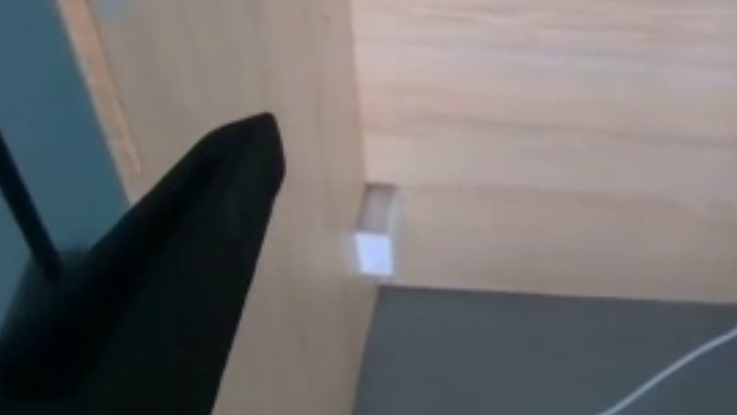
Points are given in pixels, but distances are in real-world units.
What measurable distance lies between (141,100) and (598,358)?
0.939 m

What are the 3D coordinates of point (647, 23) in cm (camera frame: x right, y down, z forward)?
(31.7, -20.7, 102.2)

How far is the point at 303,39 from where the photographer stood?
0.889 m

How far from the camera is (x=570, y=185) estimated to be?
1230 millimetres

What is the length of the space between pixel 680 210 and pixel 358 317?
1.522 feet

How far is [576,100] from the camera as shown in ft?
3.683

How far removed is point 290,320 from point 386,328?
18.88 inches

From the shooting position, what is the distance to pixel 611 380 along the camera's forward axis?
4.298 feet

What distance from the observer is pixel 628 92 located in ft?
3.605

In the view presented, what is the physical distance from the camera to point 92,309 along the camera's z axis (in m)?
0.097

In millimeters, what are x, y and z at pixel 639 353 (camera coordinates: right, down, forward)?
(399, 220, 1330)

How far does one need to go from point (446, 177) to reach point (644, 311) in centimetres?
38.7

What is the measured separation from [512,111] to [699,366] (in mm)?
490

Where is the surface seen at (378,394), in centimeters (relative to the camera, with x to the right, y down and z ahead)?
(2.2, 26.6, 134.4)

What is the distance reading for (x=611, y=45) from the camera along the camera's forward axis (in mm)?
1053

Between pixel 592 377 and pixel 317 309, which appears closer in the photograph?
pixel 317 309

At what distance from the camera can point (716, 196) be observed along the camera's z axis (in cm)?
120.9

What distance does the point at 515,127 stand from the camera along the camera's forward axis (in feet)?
3.834

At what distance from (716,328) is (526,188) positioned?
0.380m
